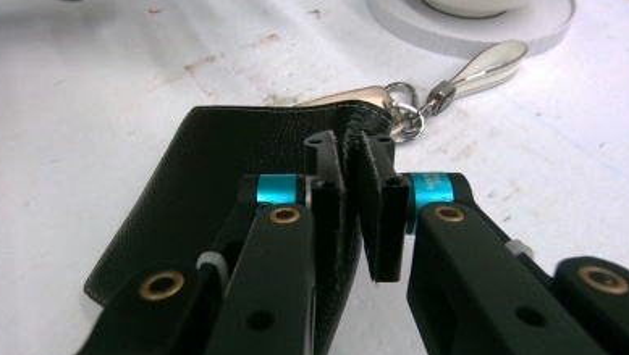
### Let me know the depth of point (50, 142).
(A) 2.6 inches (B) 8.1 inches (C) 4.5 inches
B

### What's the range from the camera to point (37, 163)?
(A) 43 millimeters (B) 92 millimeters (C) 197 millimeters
C

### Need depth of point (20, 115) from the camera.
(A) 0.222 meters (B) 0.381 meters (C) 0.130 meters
A

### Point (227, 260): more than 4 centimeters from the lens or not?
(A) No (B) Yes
B

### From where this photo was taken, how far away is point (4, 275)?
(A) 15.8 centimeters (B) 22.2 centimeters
A

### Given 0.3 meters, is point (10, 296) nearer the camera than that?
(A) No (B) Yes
B

